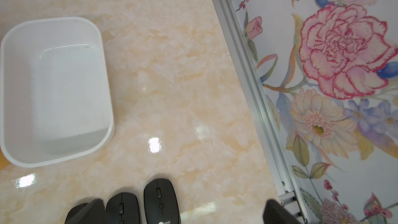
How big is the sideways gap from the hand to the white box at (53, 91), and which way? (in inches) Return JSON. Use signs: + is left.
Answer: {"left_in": 10.5}
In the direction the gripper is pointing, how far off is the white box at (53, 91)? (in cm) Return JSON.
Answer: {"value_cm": 26.9}
